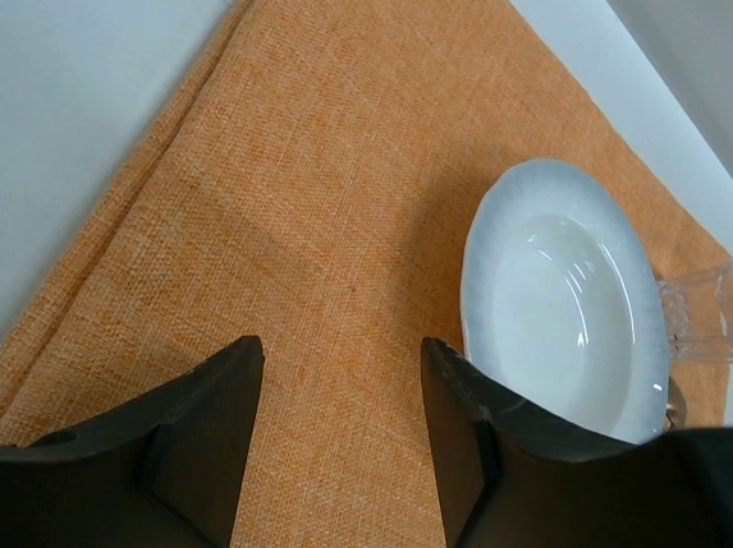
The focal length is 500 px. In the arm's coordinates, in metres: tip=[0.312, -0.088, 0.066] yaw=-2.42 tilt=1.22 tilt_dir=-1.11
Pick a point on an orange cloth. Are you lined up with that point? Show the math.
Orange cloth: pixel (292, 208)
Where the gripper would land, going straight down: (276, 362)
Gap right in the image ≈ 0.004 m
Gap up in the image ≈ 0.062 m
Image right, in the arm's axes = (cos(yaw), sin(yaw)) = (cos(-2.42), sin(-2.42)) = (-0.751, -0.661)
Image up, in the arm's axes = (-sin(yaw), cos(yaw)) = (0.661, -0.751)
Move = gap right · image right + gap up · image up = 0.004 · (-0.751, -0.661) + 0.062 · (0.661, -0.751) = (0.038, -0.049) m
Goal = tip + move = (0.312, -0.088) + (0.038, -0.049) = (0.350, -0.137) m
Distance to move = √(0.038² + (-0.049)²) = 0.062 m
Lined up (within 0.02 m)? 0.062 ≥ 0.02, so no
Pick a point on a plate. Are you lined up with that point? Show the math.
Plate: pixel (562, 312)
Where the gripper would land, going straight down: (276, 362)
Gap right in the image ≈ 0.178 m
Gap up in the image ≈ 0.039 m
Image right, in the arm's axes = (cos(yaw), sin(yaw)) = (cos(-2.42), sin(-2.42)) = (-0.751, -0.661)
Image up, in the arm's axes = (-sin(yaw), cos(yaw)) = (0.661, -0.751)
Move = gap right · image right + gap up · image up = 0.178 · (-0.751, -0.661) + 0.039 · (0.661, -0.751) = (-0.108, -0.147) m
Goal = tip + move = (0.312, -0.088) + (-0.108, -0.147) = (0.204, -0.235) m
Distance to move = √((-0.108)² + (-0.147)²) = 0.182 m
Lined up (within 0.02 m)? 0.182 ≥ 0.02, so no
